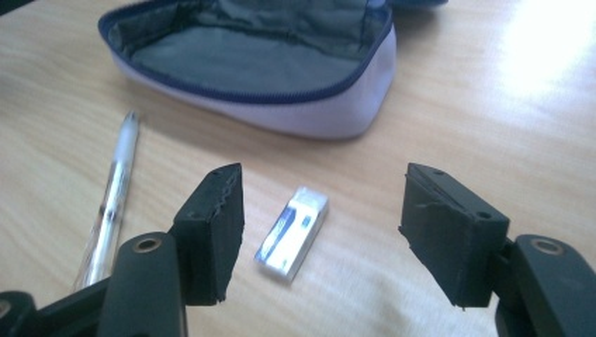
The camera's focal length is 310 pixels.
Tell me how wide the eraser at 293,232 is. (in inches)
0.8
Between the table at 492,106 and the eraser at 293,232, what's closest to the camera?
eraser
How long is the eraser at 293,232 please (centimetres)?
4.4
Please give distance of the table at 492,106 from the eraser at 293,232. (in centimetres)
15.3
